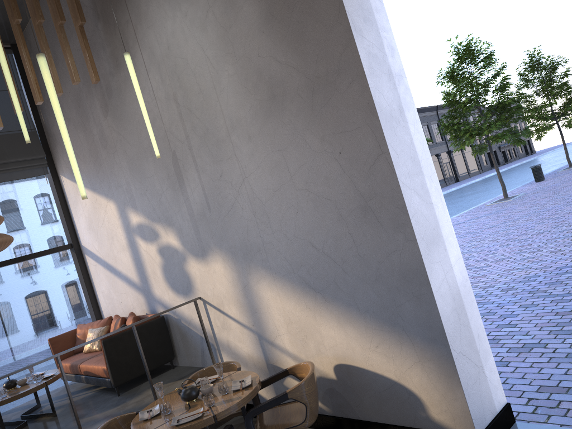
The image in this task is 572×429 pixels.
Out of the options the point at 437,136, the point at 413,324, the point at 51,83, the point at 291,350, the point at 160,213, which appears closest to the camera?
the point at 51,83

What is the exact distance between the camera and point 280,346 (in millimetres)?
4771

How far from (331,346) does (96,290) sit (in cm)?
496

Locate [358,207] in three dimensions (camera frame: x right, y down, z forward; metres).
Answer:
(0.54, -0.05, 3.71)

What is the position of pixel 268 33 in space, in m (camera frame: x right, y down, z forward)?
(-0.14, -1.45, 3.97)

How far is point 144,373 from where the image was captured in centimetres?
605

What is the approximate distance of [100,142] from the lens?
6.59 meters

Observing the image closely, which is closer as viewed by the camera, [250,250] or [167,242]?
[250,250]

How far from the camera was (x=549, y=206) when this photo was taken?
14.4 meters

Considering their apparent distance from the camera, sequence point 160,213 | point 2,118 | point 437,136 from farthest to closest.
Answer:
point 437,136, point 2,118, point 160,213

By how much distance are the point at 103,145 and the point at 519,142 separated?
1678 centimetres

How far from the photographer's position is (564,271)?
24.4ft

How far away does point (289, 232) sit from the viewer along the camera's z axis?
14.2ft

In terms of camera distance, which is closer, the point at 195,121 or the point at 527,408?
the point at 527,408

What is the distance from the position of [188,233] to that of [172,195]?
0.46m

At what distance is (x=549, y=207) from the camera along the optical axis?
46.5 feet

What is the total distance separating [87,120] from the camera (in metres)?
6.73

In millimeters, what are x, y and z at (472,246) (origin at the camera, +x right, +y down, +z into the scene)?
(4450, 765, 11798)

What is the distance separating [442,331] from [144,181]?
13.0 ft

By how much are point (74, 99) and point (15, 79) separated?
5.81 ft

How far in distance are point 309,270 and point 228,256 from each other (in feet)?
3.76

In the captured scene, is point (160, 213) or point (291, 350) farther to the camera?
point (160, 213)

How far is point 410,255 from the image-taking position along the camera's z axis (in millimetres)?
3473
